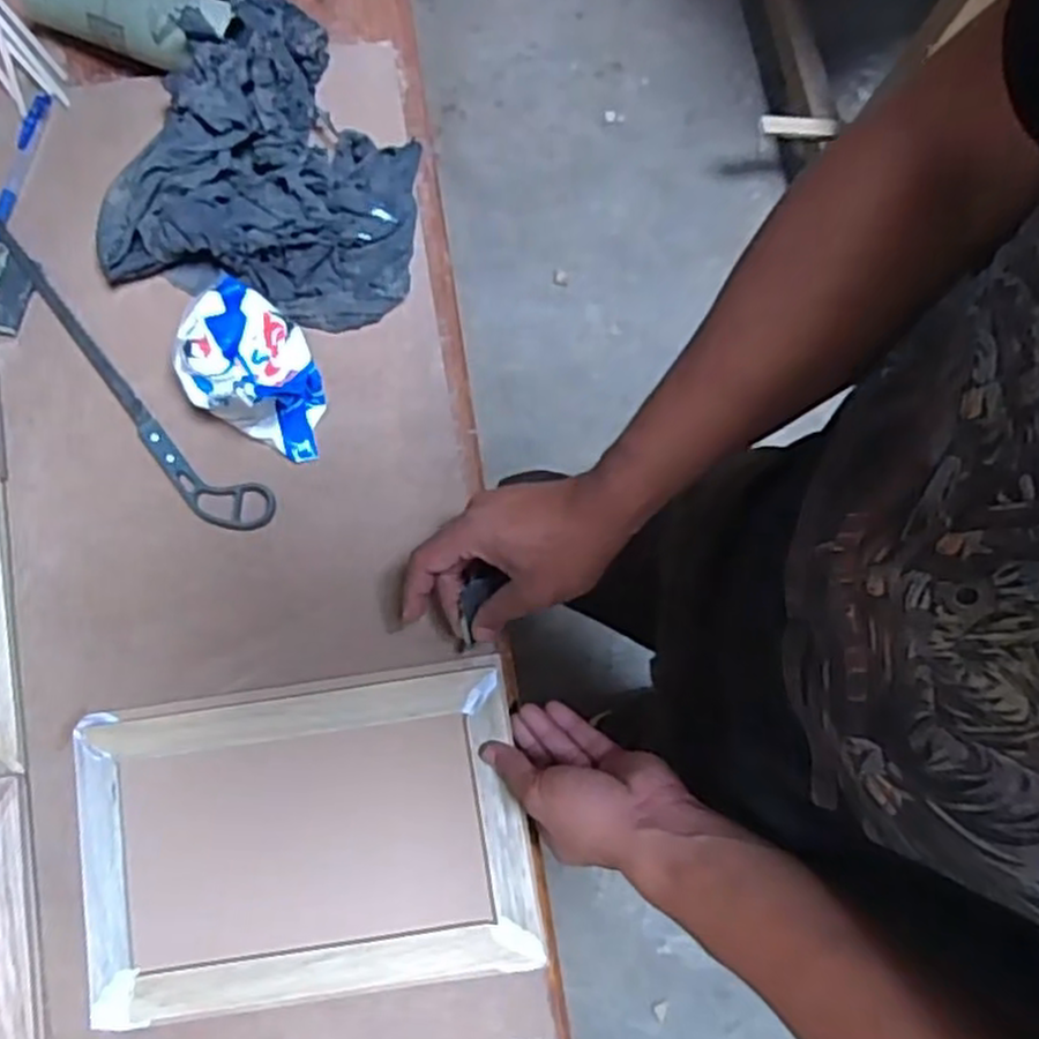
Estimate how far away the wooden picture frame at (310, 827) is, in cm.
57.7
